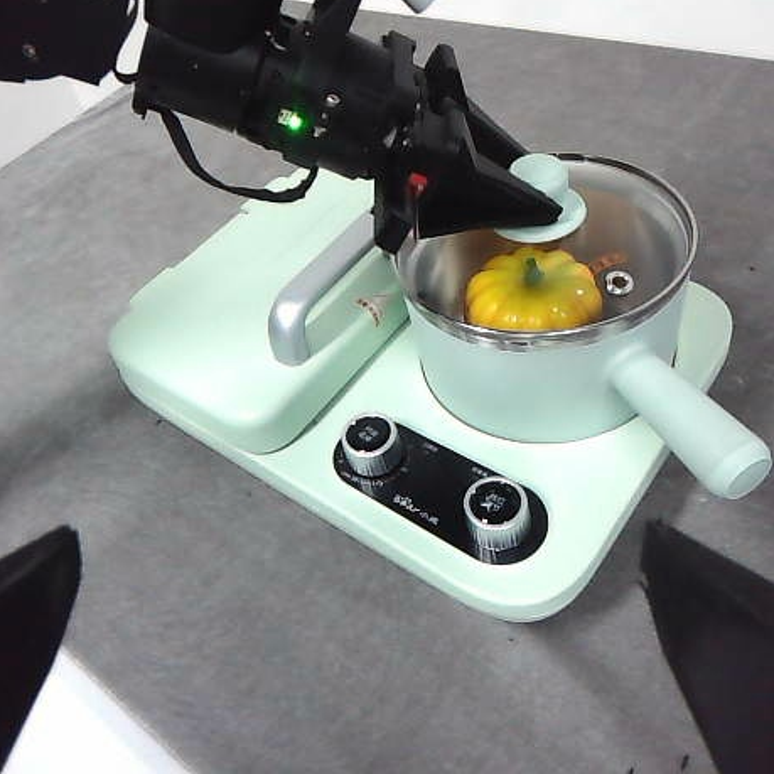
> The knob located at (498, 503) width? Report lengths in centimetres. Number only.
3.1
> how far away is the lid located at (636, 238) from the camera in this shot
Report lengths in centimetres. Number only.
42.4
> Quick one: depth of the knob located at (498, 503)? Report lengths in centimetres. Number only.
39.4
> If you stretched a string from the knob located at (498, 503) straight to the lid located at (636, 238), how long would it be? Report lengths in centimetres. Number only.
16.7
